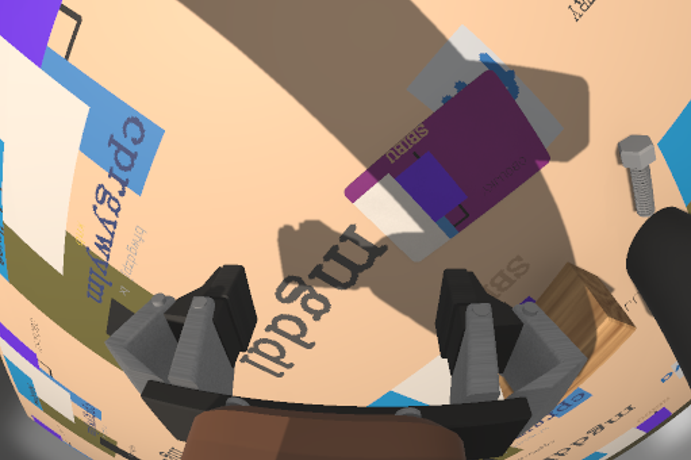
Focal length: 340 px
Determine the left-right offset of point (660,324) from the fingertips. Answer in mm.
170 to the right
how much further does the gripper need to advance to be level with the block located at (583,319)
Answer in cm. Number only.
1.9
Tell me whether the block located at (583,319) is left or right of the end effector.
right
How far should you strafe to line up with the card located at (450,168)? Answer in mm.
44 to the right
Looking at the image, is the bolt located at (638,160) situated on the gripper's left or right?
right
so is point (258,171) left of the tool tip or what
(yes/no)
yes
